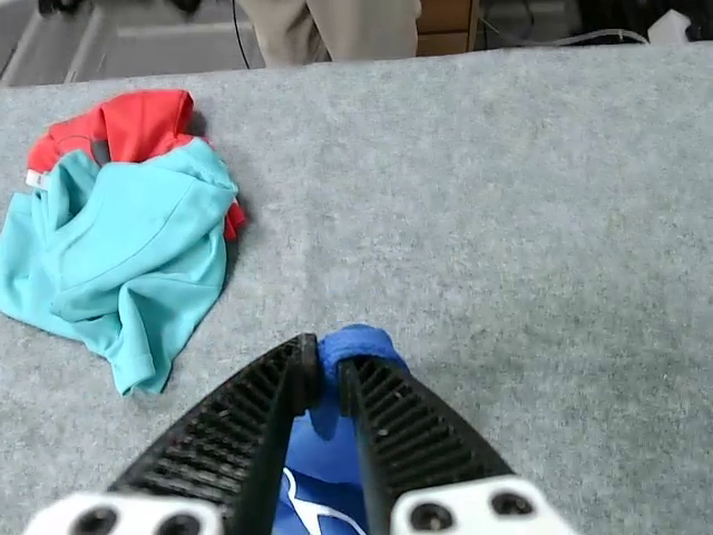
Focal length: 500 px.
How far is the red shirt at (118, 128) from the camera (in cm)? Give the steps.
Physical size ≈ 13.6 cm
Opposite edges: (42, 137), (189, 121)
Size in pixels = √((189 − 42)² + (137 − 121)²) = 148 px
Depth = focal length × physical size / size in pixels = 500 × 13.6 / 148 = 45.9 cm
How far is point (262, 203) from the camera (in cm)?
45.3
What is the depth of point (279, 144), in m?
0.478
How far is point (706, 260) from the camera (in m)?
0.367
